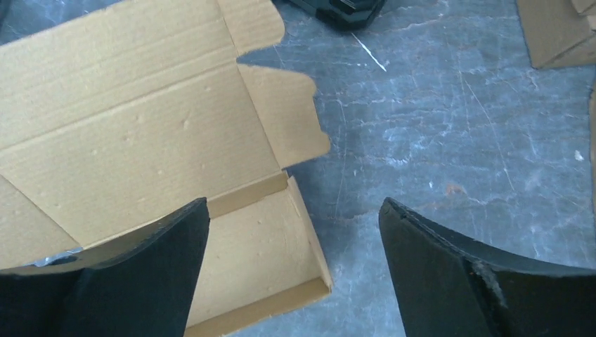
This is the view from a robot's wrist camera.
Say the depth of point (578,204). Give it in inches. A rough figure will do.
11 inches
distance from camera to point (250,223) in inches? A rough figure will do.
11 inches
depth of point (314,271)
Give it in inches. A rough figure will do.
11 inches
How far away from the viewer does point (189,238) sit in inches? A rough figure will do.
5 inches
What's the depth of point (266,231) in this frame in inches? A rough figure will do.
11 inches
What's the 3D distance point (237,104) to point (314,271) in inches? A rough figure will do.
7 inches
